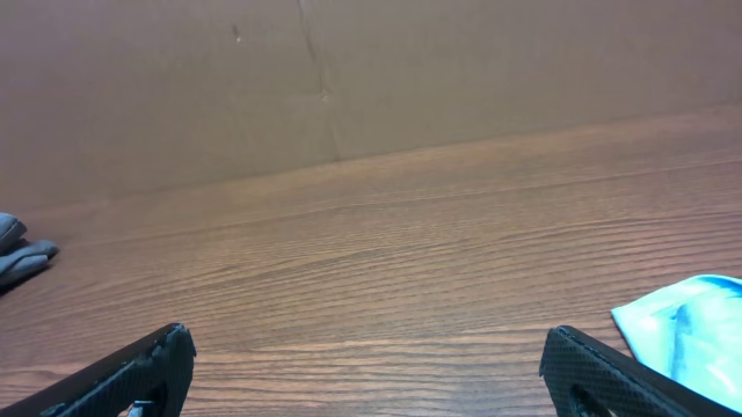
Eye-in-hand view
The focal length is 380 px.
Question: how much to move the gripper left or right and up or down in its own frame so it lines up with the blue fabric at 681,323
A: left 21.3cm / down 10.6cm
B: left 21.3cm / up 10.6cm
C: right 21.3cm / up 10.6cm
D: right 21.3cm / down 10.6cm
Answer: D

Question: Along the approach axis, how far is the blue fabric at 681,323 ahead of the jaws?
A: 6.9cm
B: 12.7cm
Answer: B

